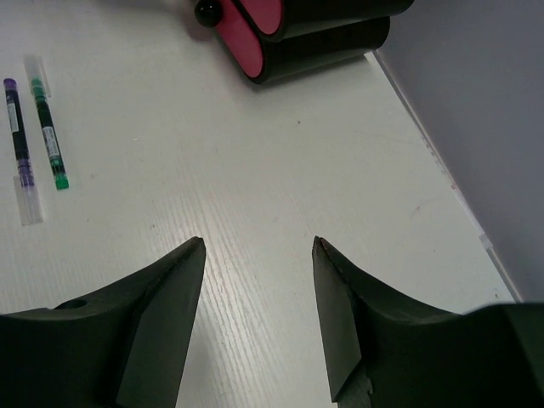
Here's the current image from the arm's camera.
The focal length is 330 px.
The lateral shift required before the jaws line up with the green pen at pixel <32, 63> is 22.8 cm left.
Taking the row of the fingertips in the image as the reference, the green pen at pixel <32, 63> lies above it.
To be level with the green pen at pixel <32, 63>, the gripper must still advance 22.8 cm.
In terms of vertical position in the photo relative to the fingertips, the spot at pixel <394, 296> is further down.
